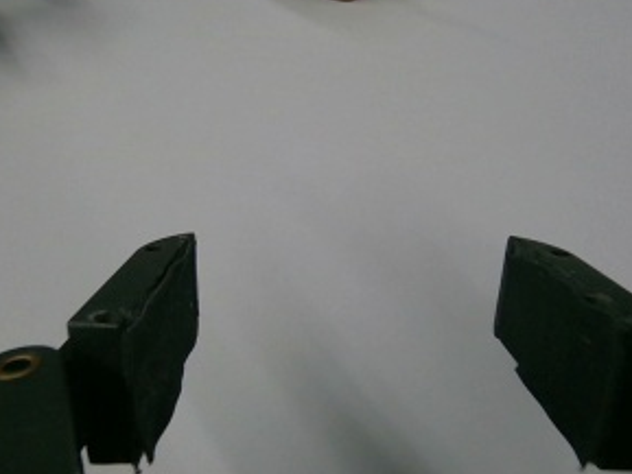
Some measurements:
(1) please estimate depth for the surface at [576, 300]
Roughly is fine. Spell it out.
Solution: seventy-eight millimetres
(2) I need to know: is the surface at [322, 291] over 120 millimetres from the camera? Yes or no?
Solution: yes
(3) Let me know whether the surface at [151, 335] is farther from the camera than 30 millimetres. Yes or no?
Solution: yes
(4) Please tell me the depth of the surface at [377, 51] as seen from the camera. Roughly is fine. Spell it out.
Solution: two hundred seventy-four millimetres
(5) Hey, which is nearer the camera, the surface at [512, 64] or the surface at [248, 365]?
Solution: the surface at [248, 365]
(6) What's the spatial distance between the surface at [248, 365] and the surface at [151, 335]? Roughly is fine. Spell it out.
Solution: ninety millimetres
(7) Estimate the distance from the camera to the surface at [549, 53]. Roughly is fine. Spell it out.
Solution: two hundred fifty-five millimetres
